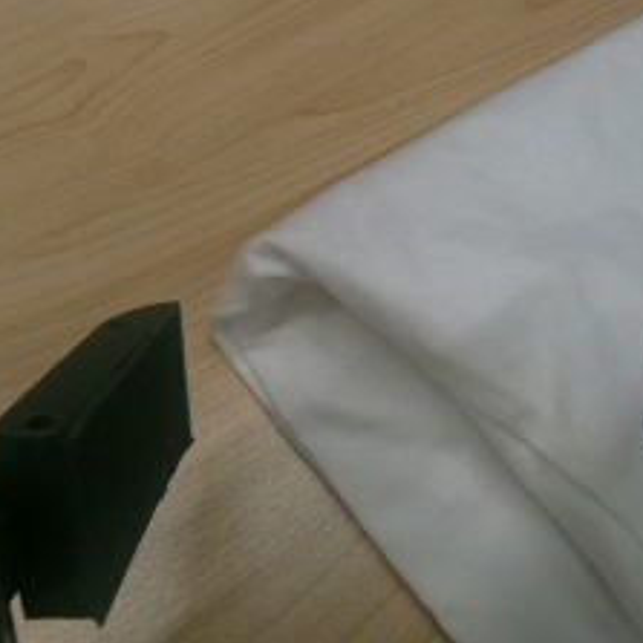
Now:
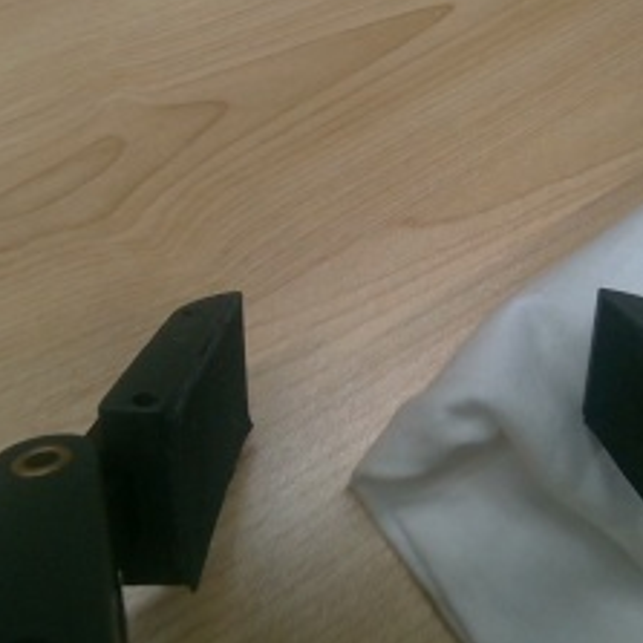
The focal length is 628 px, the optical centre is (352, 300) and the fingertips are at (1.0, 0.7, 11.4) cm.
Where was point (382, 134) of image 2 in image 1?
[289, 50]
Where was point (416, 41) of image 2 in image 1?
out of view
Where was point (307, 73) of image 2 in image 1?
[230, 8]
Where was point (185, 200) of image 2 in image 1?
[134, 101]
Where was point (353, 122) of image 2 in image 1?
[266, 43]
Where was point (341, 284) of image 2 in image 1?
[253, 155]
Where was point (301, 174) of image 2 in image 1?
[224, 81]
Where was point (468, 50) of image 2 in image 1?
out of view
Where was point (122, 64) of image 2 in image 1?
[83, 7]
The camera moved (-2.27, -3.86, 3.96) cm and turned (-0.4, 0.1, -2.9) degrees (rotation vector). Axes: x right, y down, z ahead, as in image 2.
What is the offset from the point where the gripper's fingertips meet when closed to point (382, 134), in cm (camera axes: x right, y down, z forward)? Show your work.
Same point in image 1: (289, 50)
Lens distortion: small
With the camera's turn undone = (289, 50) rotated by (0.4, -0.1, 2.9) degrees = (301, 42)
Parallax in y = 42 - 134 = -92 px
Pixels from centre = 42 - 300 = -258 px
Depth = (focal length · move down - pixels from centre · move ahead) / parallax = (628 · (-3.86) - (-258) · 3.96) / (-92) = (-2424.08 - (-1021.68)) / (-92) = -1402.4 / (-92) = 15.2 cm
Right of the camera = (x - centre x) · depth / focal length = (382 - 352) · 15.2 / 628 = 0.7 cm
Down from the camera = (y - centre y) · depth / focal length = (134 - 300) · 15.2 / 628 = -4.0 cm
Offset = (right, down, depth) - fingertips = (0.7, -4.0, 15.2) - (1.0, 0.7, 11.4) = (-0.3, -4.7, 3.8) cm
Between the fingers? no
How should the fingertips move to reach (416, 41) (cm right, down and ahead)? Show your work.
Same point in image 1: out of view, so can't triangulate
Depth by eye ≈ 16.6 cm
Right of the camera = (x - centre x) · depth / focal length = (416 - 352) · 16.6 / 628 = 1.7 cm
Down from the camera = (y - centre y) · depth / focal length = (41 - 300) · 16.6 / 628 = -6.8 cm
Offset = (right, down, depth) - fingertips = (1.7, -6.8, 16.6) - (1.0, 0.7, 11.4) = (0.7, -7.5, 5.2) cm
Between the fingers? no
